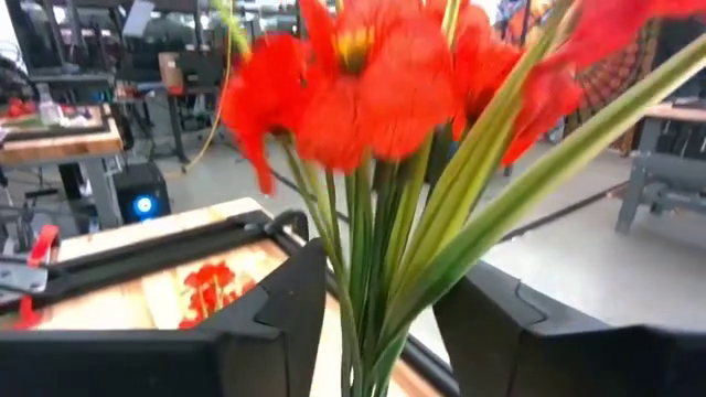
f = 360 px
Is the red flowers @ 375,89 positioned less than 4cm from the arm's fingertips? No.
